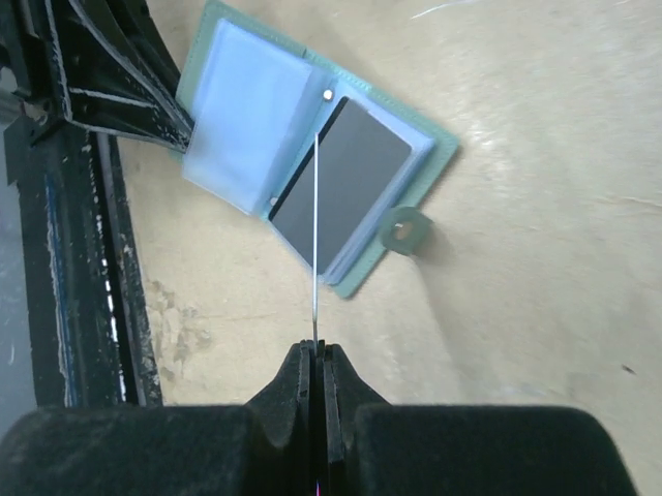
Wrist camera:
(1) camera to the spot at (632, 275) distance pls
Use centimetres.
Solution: 18.9 cm or so.
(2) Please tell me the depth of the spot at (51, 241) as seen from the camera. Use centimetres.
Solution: It's 40.0 cm away.
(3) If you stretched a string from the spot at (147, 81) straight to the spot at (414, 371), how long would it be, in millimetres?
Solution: Roughly 216 mm.
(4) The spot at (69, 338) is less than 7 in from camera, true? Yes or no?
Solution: No
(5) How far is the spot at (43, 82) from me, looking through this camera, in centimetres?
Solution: It's about 25.6 cm away.
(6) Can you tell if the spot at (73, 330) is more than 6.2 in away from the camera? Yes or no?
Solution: Yes
